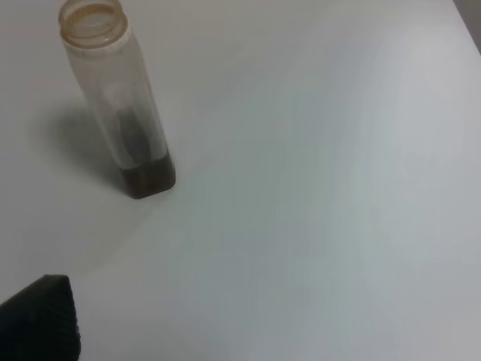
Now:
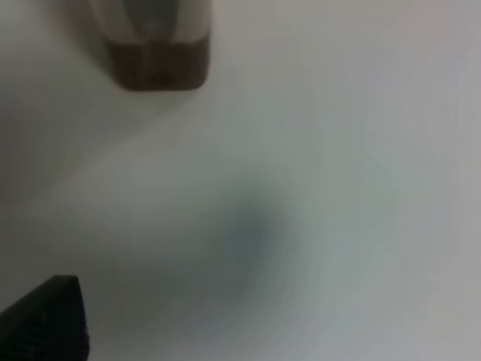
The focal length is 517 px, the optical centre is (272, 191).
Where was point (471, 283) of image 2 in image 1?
[332, 229]
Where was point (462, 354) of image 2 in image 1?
[336, 262]
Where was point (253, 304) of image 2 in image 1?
[221, 269]
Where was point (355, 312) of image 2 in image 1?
[275, 258]
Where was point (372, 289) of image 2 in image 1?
[281, 245]
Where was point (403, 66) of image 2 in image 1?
[272, 141]
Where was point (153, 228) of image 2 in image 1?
[162, 249]
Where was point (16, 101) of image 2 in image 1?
[81, 213]
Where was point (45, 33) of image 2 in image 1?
[87, 180]
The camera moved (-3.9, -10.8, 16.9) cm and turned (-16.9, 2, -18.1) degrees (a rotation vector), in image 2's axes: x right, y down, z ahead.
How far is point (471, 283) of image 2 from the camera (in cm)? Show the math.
Same point in image 1: (332, 229)
Lens distortion: small
With the camera's turn undone = (332, 229) rotated by (16.9, -2, 18.1) degrees = (324, 92)
Parallax in y = 92 - 283 = -191 px
Pixels from centre = 92 - 191 = -99 px
Depth = (focal length · move down - pixels from centre · move ahead) / parallax = (517 · (-10.8) - (-99) · 16.9) / (-191) = (-5583.6 - (-1673.1)) / (-191) = -3910.5 / (-191) = 20.5 cm
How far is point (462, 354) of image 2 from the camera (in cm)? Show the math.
Same point in image 1: (336, 262)
Lens distortion: small
With the camera's turn undone = (336, 262) rotated by (16.9, -2, 18.1) degrees = (317, 124)
Parallax in y = 124 - 354 = -230 px
Pixels from centre = 124 - 191 = -67 px
Depth = (focal length · move down - pixels from centre · move ahead) / parallax = (517 · (-10.8) - (-67) · 16.9) / (-230) = (-5583.6 - (-1132.3)) / (-230) = -4451.3 / (-230) = 19.4 cm
